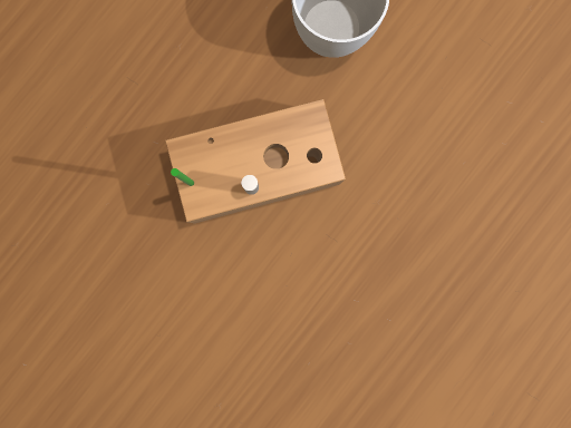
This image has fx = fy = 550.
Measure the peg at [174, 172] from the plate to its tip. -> 0.061 metres
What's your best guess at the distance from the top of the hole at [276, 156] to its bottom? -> 0.016 metres
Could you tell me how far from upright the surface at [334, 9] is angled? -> 90°
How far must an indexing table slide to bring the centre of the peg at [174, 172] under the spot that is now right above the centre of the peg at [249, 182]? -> 0.040 metres
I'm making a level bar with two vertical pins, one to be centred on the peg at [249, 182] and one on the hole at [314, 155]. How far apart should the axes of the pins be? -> 0.047 metres
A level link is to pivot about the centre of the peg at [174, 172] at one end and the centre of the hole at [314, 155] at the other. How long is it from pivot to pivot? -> 0.085 metres
